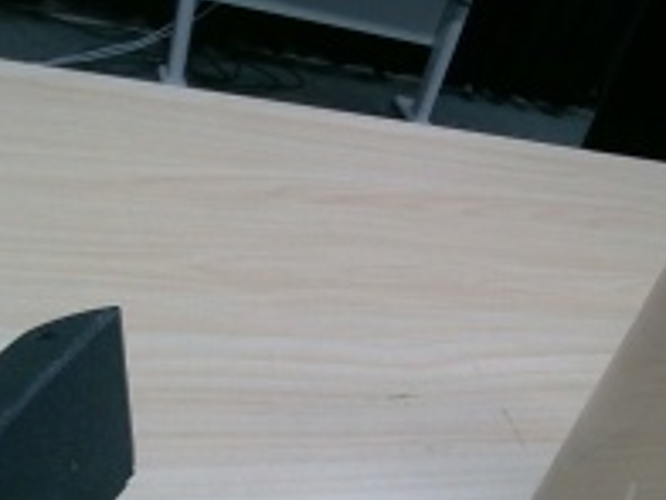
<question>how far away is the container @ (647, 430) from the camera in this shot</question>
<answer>about 6in</answer>
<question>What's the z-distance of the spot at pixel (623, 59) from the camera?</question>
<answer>about 64in</answer>
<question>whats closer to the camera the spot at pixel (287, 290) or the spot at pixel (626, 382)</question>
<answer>the spot at pixel (626, 382)</answer>
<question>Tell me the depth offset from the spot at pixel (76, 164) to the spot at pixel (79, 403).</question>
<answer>about -11in</answer>
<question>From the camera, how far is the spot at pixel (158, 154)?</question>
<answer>about 16in</answer>
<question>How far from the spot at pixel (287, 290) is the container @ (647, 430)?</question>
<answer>about 8in</answer>
